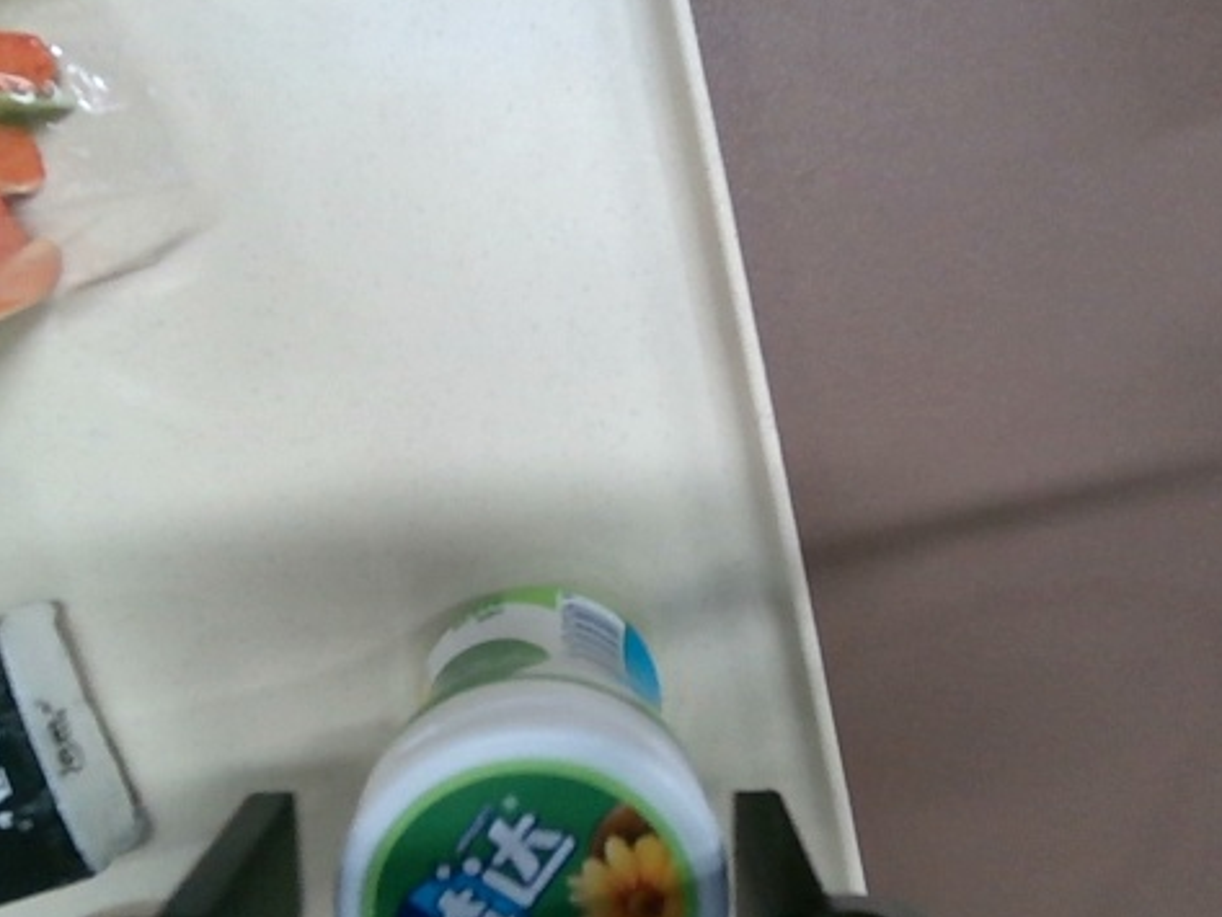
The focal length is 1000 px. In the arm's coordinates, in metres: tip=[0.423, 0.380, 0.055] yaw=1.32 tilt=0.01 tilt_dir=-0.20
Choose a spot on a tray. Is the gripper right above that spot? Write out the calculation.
Tray: at (393, 375)
Going straight down, the gripper lands at: (522, 821)
Error right in the picture ≈ -0.029 m
Error up in the picture ≈ 0.067 m
Picture right, in the arm's axes = (cos(yaw), sin(yaw)) = (cos(1.32), sin(1.32)) = (0.248, 0.969)
Picture up, in the arm's axes = (-sin(yaw), cos(yaw)) = (-0.969, 0.248)
Move = error right * picture right + error up * picture up = -0.029 * (0.248, 0.969) + 0.067 * (-0.969, 0.248) = (-0.072, -0.011) m
Goal = tip + move = (0.423, 0.380) + (-0.072, -0.011) = (0.351, 0.369) m
Distance to move = sqrt((-0.072)^2 + (-0.011)^2) = 0.073 m
Lined up (within 0.02 m)? 0.073 >= 0.02, so no
